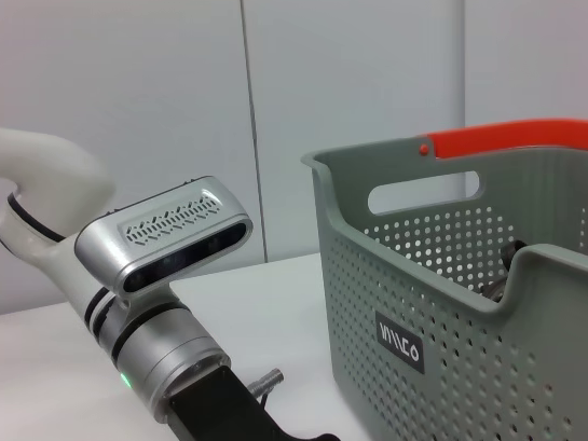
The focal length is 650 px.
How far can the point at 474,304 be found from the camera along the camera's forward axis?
1.011 ft

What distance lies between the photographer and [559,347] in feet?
0.893

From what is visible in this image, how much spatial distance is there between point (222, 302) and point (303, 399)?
0.800 ft

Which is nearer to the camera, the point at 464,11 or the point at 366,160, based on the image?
the point at 366,160

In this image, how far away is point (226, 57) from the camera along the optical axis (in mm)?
824

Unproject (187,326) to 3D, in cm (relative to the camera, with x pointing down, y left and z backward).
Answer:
(7.0, 7.0, -43.2)

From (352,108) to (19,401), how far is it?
21.53 inches

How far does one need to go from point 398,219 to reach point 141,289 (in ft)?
0.887

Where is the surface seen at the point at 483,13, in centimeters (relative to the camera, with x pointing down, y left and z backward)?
(-27.3, -24.9, -86.5)

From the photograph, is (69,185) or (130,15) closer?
(69,185)

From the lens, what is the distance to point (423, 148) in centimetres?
57.4

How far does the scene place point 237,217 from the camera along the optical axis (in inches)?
16.36

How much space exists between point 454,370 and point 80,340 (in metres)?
0.475

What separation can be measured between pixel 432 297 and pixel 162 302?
0.610 feet

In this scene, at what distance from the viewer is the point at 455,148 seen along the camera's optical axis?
582mm

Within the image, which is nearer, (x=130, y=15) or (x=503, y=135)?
(x=503, y=135)

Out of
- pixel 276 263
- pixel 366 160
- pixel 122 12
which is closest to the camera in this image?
pixel 366 160

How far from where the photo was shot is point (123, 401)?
1.861ft

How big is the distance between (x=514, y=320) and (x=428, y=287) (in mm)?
58

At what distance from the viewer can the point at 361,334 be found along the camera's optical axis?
1.487ft

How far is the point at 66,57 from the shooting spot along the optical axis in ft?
2.511

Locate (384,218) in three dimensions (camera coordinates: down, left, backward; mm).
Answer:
(-2, -80, -575)

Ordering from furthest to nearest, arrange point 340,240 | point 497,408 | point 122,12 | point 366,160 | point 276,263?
point 276,263 > point 122,12 > point 366,160 > point 340,240 > point 497,408
